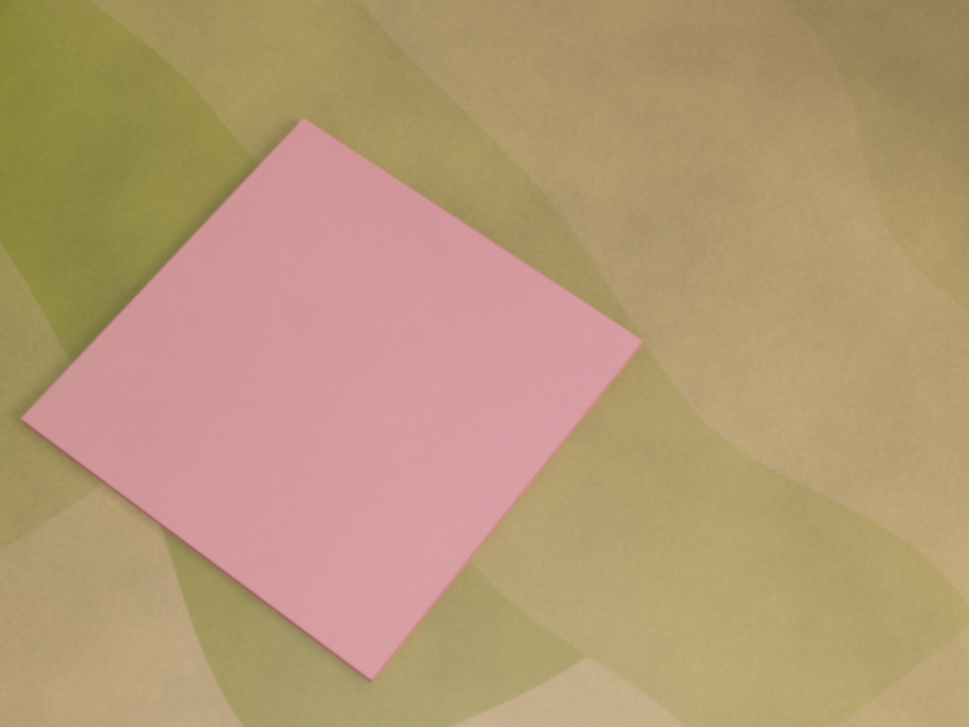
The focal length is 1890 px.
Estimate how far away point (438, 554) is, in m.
0.333
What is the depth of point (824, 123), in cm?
37.5
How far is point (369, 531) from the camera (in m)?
0.335
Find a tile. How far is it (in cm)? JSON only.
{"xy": [334, 394], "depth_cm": 34.6}
